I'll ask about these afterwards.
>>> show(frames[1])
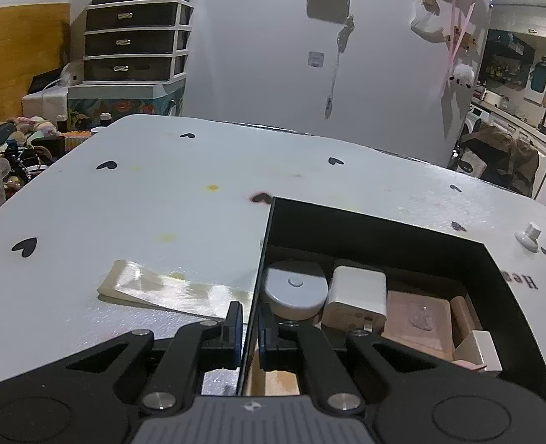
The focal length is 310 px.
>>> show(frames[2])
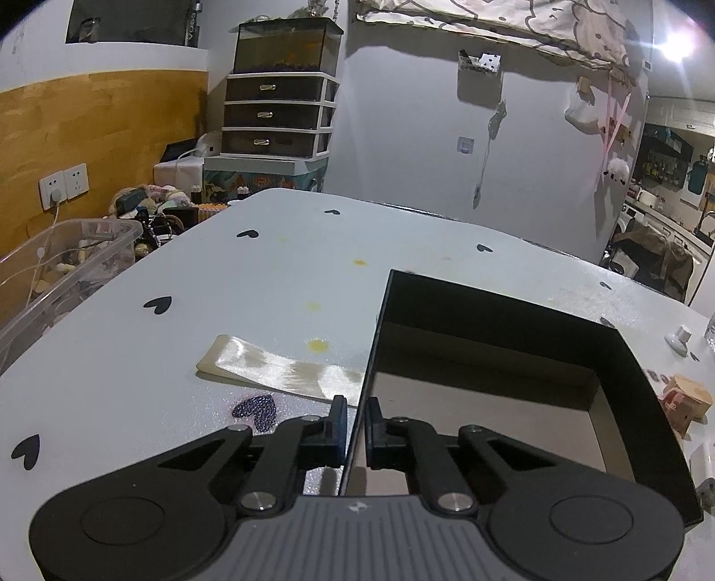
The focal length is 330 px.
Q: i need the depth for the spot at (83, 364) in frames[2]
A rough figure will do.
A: The spot at (83, 364) in frames[2] is at a depth of 203 mm.
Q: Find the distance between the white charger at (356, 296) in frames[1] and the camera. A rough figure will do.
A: Relative to the camera, the white charger at (356, 296) in frames[1] sits at a depth of 223 mm.
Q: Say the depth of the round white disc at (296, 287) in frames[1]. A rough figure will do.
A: The camera sees the round white disc at (296, 287) in frames[1] at a depth of 237 mm.
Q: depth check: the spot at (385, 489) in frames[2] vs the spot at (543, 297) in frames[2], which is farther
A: Of the spot at (385, 489) in frames[2] and the spot at (543, 297) in frames[2], the more remote from the camera is the spot at (543, 297) in frames[2].
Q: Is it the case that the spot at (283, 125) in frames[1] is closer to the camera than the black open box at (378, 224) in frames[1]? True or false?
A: false
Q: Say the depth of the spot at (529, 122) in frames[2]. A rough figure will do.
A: The range from the camera to the spot at (529, 122) in frames[2] is 893 mm.
